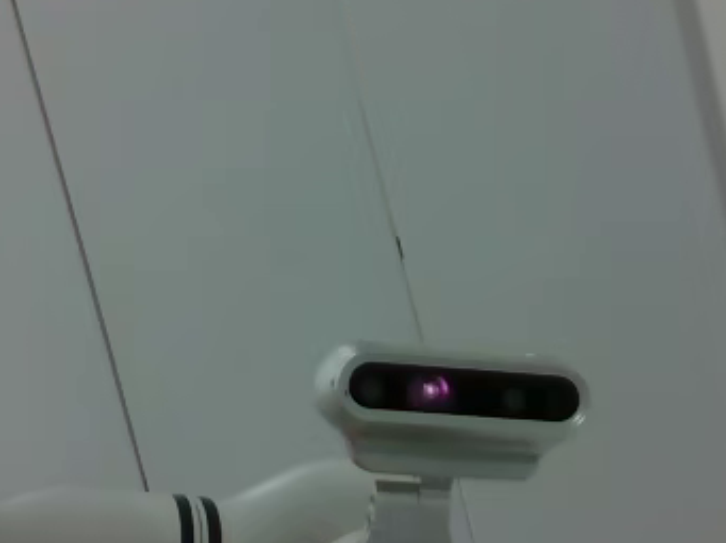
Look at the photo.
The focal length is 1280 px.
1. How far away from the viewer does the spot at (648, 280) sit? Use cm.
162
2. Judging from the image, how far is the spot at (512, 118) from the spot at (614, 237)? Use cm.
20
3. What's the depth to the spot at (607, 222)? Use cm.
162
